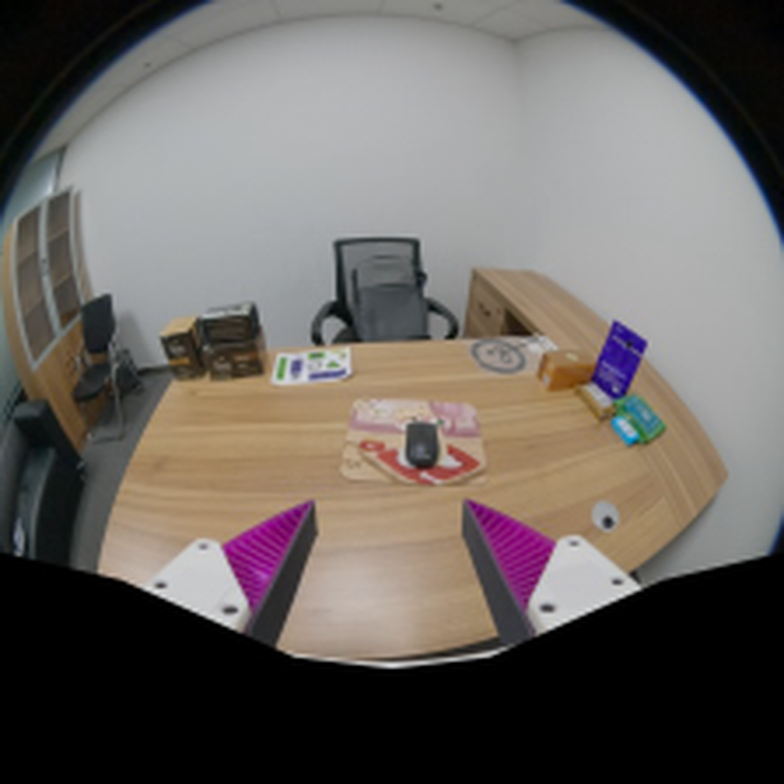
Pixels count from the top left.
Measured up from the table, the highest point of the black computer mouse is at 2.9 cm.
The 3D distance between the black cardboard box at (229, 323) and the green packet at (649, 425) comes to 106.6 cm.
